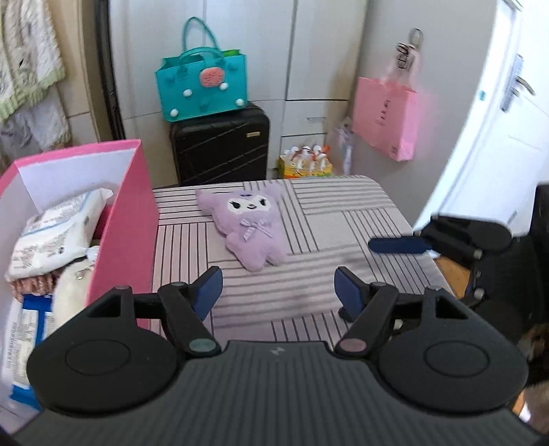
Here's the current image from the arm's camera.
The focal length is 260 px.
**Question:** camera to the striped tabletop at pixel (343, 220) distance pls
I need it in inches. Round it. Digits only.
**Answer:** 13

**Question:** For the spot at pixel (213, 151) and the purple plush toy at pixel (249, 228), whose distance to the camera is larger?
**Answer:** spot at pixel (213, 151)

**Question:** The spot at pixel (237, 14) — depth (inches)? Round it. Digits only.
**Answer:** 29

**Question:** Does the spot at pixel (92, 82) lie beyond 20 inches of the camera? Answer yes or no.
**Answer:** yes

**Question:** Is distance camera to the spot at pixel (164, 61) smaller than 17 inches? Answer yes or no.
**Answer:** no

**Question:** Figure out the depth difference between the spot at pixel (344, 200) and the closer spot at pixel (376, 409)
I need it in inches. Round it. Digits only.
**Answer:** 13

